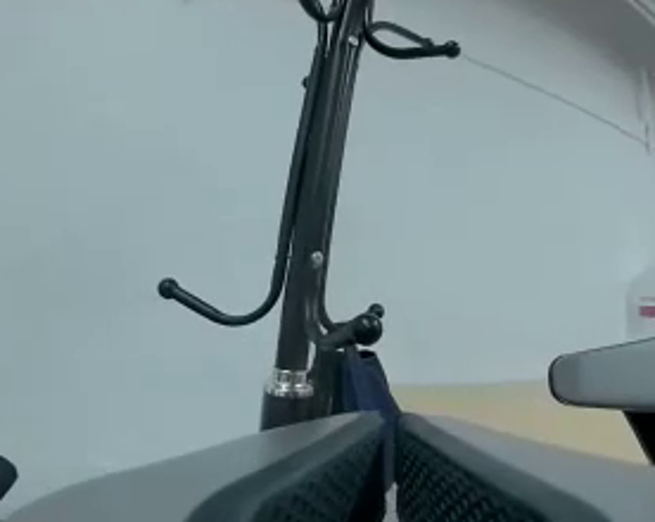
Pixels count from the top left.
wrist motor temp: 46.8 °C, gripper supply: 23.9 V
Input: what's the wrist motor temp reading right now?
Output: 46.8 °C
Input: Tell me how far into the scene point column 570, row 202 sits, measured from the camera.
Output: 1.65 m
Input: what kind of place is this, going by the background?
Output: It looks like an indoor room with a plain, pale blue-grey wall.
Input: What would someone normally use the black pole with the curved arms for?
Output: Hanging coats, hats or bags
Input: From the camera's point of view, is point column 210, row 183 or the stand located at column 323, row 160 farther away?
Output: point column 210, row 183
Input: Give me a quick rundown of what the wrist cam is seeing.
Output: A black metal rack with curved, ball-tipped hooks leans slightly in the frame in front of a pale wall, with something dark blue hanging low on it. Grey gripper fingers with dark textured pads fill the bottom edge. At the right there's a grey flat-topped piece and part of a whitish container with a red mark.
